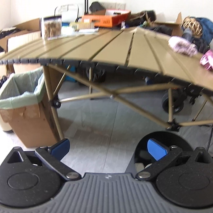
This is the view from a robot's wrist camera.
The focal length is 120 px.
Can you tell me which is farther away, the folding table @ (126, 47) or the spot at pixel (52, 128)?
the spot at pixel (52, 128)
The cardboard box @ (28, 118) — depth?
408 millimetres
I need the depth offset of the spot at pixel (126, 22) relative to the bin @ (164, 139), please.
313 millimetres
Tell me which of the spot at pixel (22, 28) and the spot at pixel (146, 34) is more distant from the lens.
the spot at pixel (22, 28)
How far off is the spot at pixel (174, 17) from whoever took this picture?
816 millimetres
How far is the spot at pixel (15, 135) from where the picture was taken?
613 millimetres
